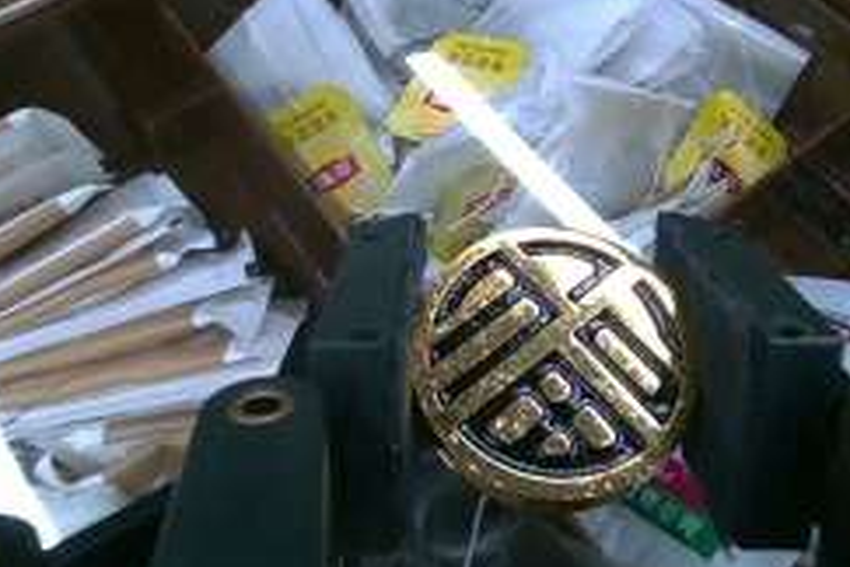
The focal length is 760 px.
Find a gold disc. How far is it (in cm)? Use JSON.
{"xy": [550, 358], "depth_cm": 8.3}
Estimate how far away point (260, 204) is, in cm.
20.5
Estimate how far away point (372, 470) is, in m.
0.071
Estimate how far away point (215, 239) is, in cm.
17.4
